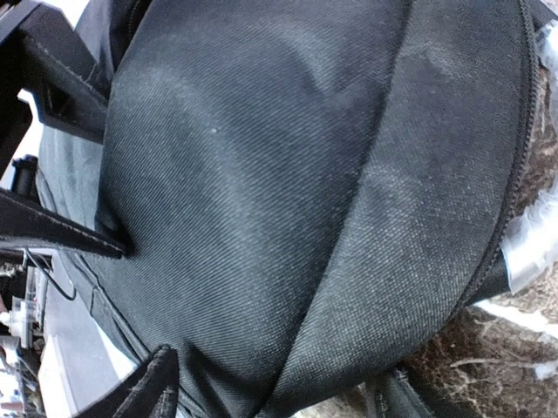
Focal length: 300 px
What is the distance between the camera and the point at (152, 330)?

10.5 cm

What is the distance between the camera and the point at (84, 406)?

32.8 cm

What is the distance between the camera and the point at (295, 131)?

6.8 cm

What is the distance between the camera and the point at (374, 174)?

6.5 cm

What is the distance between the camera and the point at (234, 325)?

7.8 cm

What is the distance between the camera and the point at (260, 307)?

7.4 cm

